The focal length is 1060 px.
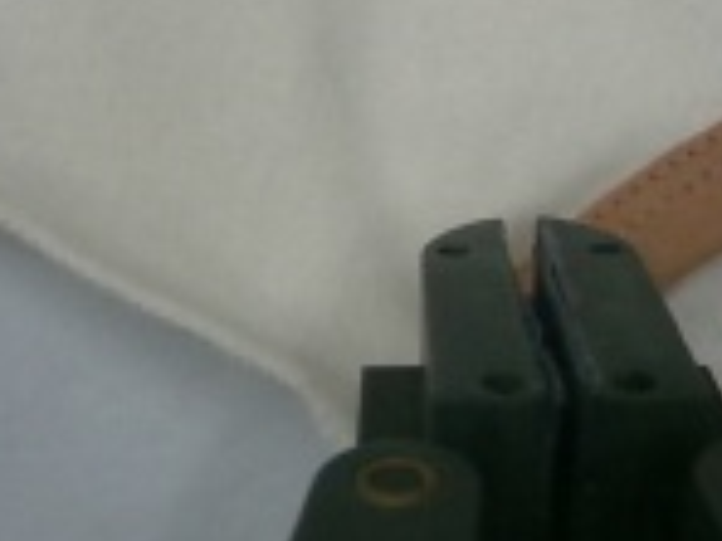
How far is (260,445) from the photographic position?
4.79 inches

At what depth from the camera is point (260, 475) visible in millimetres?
120

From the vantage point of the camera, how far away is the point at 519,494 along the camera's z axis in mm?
78

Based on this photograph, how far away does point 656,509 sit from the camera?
76 mm
